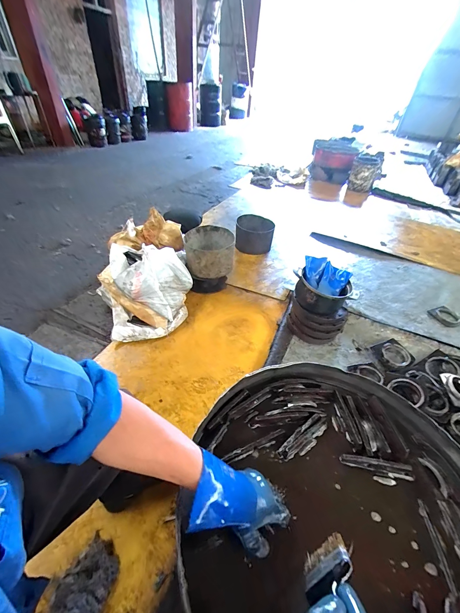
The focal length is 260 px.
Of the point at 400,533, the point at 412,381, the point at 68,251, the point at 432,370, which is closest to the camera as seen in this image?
the point at 400,533

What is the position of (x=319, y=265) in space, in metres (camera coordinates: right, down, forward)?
(0.424, -0.194, 1.250)

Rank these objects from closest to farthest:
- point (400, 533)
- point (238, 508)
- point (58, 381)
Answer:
point (58, 381), point (238, 508), point (400, 533)

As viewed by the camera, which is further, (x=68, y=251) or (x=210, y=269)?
(x=68, y=251)

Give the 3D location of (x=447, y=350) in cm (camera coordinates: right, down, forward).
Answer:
(102.9, 20.9, 124.9)

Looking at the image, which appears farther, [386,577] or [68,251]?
[68,251]

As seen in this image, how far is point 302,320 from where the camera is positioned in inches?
49.55

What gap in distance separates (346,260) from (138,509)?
1.901m

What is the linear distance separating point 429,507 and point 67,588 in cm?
80.4

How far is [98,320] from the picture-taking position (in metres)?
1.296

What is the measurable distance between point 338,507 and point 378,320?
1.149m

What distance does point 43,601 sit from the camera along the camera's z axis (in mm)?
622

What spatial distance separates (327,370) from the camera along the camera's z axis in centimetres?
69.9

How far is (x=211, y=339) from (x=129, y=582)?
0.838 metres

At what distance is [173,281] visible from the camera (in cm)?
135.2

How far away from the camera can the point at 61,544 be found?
687 mm

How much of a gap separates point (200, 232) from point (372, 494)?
1386mm

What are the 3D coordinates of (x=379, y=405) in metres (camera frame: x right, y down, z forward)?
(0.373, 0.247, 0.660)

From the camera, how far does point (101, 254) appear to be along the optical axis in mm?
1624

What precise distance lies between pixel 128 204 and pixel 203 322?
1.530 meters

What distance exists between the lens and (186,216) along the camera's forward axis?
1736mm

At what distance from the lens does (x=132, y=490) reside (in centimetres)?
54.3

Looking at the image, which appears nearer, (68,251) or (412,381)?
(412,381)
